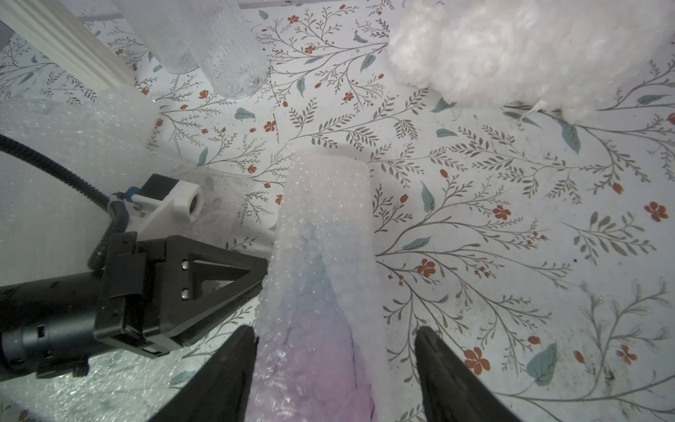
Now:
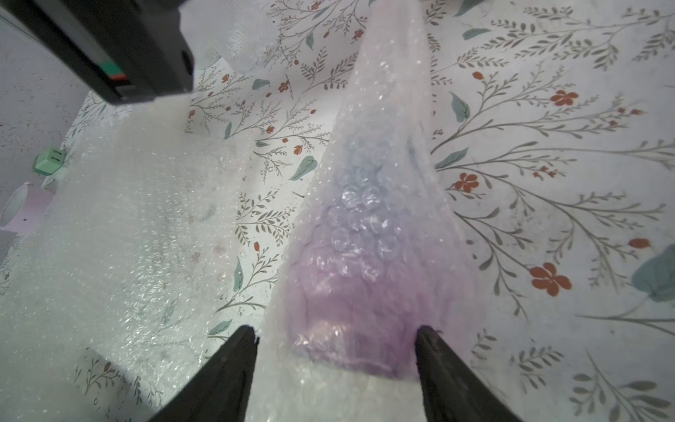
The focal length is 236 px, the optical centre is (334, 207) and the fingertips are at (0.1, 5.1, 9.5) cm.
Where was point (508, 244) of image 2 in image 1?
[451, 327]
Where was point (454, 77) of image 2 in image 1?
[426, 169]
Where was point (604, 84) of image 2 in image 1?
[527, 209]
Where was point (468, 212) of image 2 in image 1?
[425, 295]
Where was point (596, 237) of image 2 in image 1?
[509, 331]
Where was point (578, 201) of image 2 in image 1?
[501, 300]
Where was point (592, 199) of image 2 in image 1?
[510, 300]
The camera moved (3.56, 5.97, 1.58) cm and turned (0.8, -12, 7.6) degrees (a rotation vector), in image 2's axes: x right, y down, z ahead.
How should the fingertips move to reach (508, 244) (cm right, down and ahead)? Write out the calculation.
In image 1: (451, 327)
Lens distortion: small, but non-square pixels can throw off triangulation
Depth ≈ 16.1 cm
Right of the camera = (x − centre x) × depth ÷ focal length = (508 − 334) × 16.1 ÷ 236 = 11.9 cm
Down from the camera = (y − centre y) × depth ÷ focal length = (244 − 207) × 16.1 ÷ 236 = 2.5 cm
Offset = (right, down, depth) − fingertips = (11.9, 2.5, 16.1) − (0.1, 5.1, 9.5) = (11.8, -2.6, 6.6) cm
Between the fingers? no
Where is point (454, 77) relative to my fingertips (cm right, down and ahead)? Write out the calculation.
In image 1: (426, 169)
Lens distortion: small, but non-square pixels can throw off triangulation
Depth ≈ 21.8 cm
Right of the camera ≈ 11.1 cm
Down from the camera ≈ -11.1 cm
Offset = (right, down, depth) − fingertips = (11.1, -11.1, 21.8) − (0.1, 5.1, 9.5) = (11.0, -16.2, 12.3) cm
Between the fingers? no
